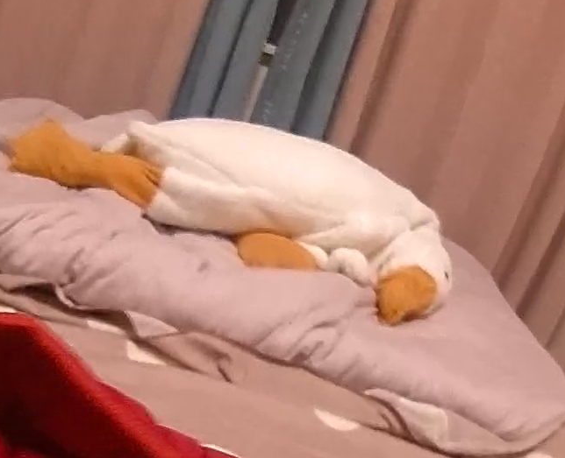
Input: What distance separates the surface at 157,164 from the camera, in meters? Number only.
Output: 0.748
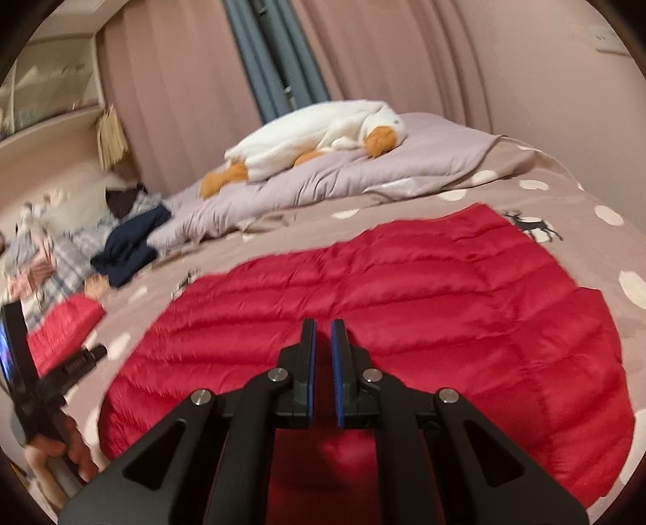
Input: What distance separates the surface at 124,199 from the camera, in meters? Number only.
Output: 1.025
